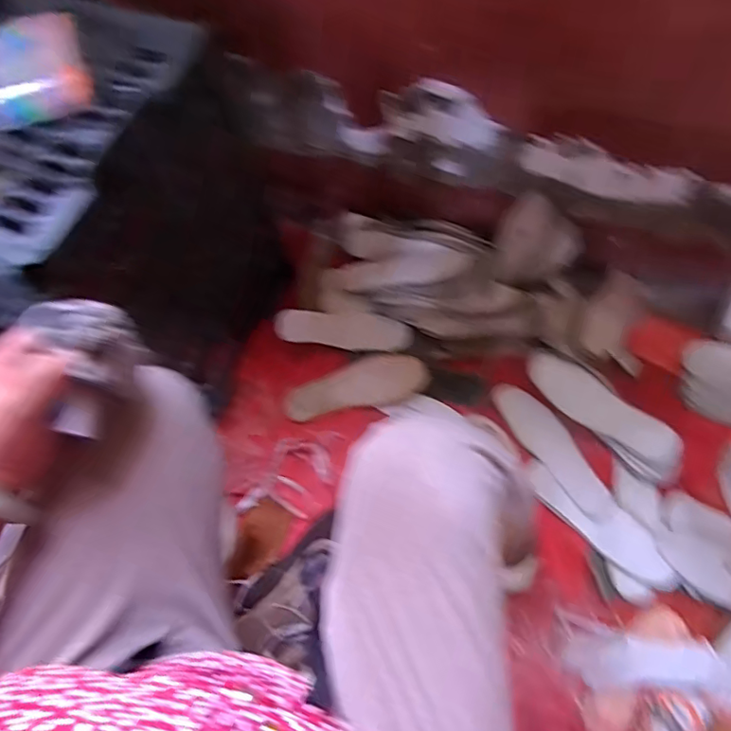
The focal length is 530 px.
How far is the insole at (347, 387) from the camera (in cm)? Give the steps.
Edges: (284, 399), (429, 373)
True span ~ 24.1 cm
Apparent span = sqrt((429 - 284)**2 + (399 - 373)**2) = 147 px
Depth = focal length * true span / apparent span = 530 * 24.1 / 147 = 86.9 cm
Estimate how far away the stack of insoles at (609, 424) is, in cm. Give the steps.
Edges: (532, 353), (679, 474)
True span ~ 28.6 cm
Apparent span = sqrt((679 - 532)**2 + (474 - 353)**2) = 190 px
Depth = focal length * true span / apparent span = 530 * 28.6 / 190 = 79.8 cm
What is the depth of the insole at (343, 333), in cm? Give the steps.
Edges: (273, 328), (413, 334)
True span ~ 22.8 cm
Apparent span = sqrt((413 - 273)**2 + (334 - 328)**2) = 140 px
Depth = focal length * true span / apparent span = 530 * 22.8 / 140 = 86.3 cm
